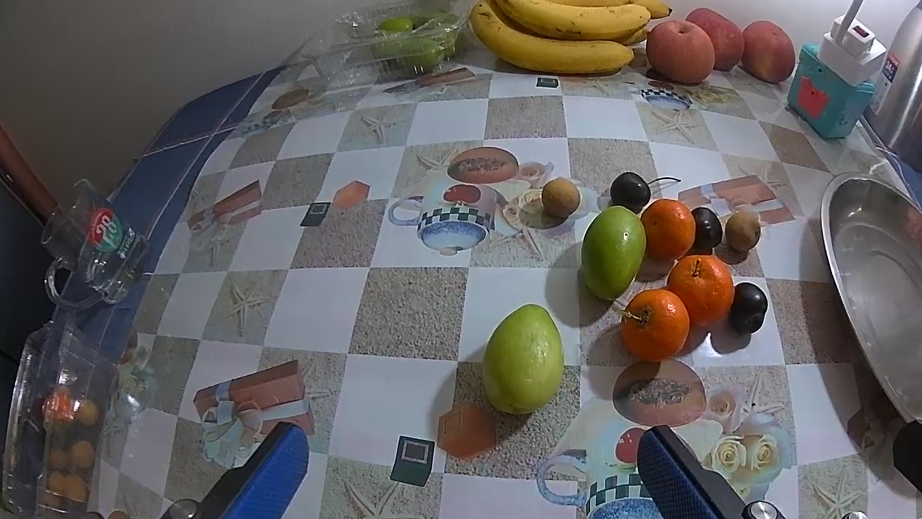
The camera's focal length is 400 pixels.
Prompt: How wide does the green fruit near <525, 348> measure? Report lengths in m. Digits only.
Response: 0.037

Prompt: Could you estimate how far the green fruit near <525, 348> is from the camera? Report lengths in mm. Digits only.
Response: 179

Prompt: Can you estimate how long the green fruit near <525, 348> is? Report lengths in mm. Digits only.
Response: 52

